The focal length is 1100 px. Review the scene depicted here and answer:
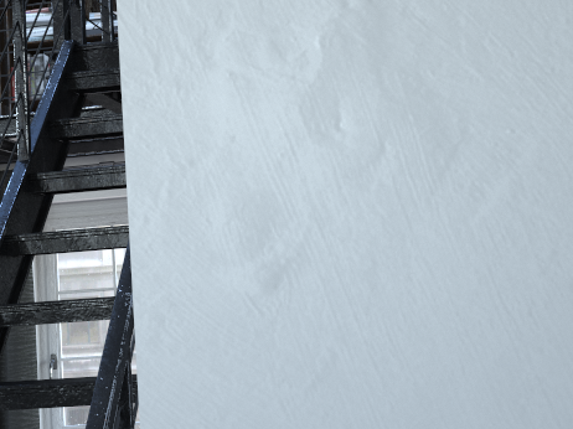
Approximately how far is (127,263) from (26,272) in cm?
106

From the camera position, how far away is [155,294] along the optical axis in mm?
904

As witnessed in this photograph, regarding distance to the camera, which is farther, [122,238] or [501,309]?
[122,238]

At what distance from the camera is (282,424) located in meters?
0.89

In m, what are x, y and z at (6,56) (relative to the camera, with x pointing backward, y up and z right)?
(-5.59, 0.81, -1.45)

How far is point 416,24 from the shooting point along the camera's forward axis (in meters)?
0.89

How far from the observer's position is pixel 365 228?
885 millimetres

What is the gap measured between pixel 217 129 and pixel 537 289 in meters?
0.28

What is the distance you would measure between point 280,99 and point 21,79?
2279 mm

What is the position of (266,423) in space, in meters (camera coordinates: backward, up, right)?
(-0.89, -0.16, -0.02)

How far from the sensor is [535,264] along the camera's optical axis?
87 centimetres

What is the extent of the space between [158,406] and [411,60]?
344 mm

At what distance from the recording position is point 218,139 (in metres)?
0.90

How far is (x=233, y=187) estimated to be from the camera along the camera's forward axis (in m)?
0.90

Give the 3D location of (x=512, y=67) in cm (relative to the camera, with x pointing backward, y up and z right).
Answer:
(-88, 12, 18)

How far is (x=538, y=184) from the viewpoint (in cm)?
87

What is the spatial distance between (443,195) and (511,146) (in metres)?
0.07

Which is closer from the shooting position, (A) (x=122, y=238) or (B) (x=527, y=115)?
(B) (x=527, y=115)

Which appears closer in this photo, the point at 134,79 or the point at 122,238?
the point at 134,79

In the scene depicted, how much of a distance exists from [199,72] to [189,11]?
0.17 feet

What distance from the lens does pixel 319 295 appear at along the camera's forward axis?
0.89m
